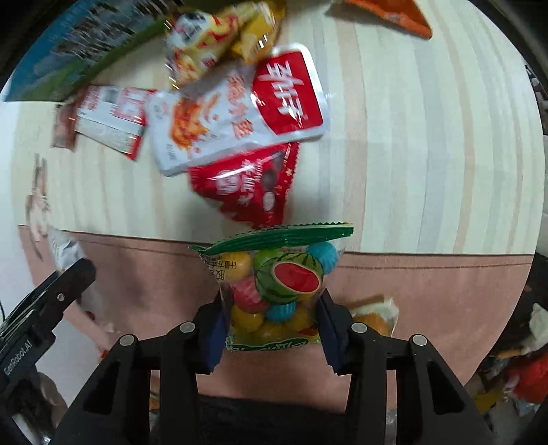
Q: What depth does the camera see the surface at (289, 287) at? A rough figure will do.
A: 9 cm
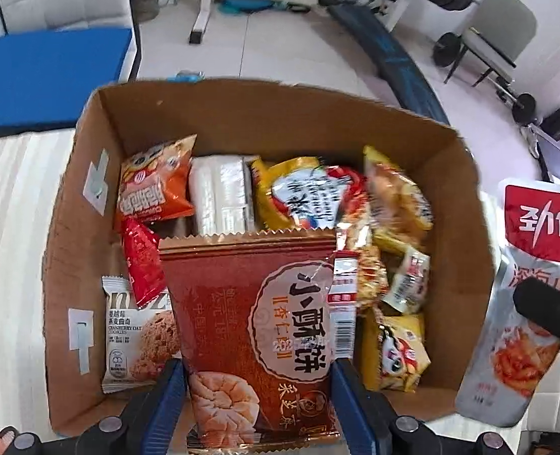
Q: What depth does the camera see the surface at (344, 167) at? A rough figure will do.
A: 32 cm
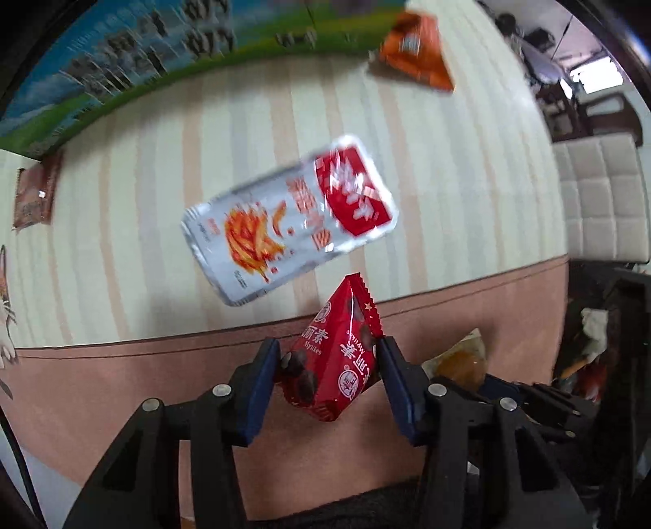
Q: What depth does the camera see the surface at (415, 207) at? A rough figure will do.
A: 20 cm
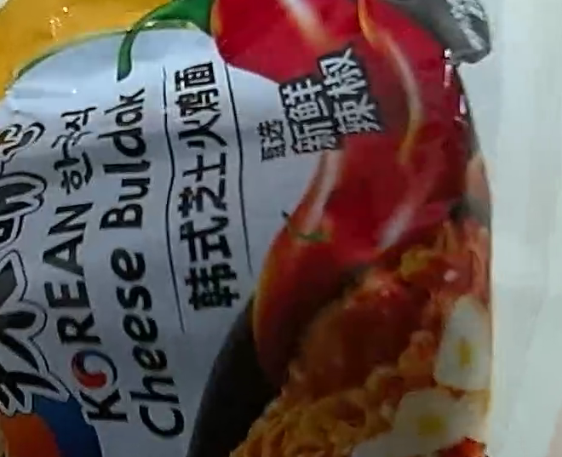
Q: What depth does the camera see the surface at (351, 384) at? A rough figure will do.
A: 6 cm
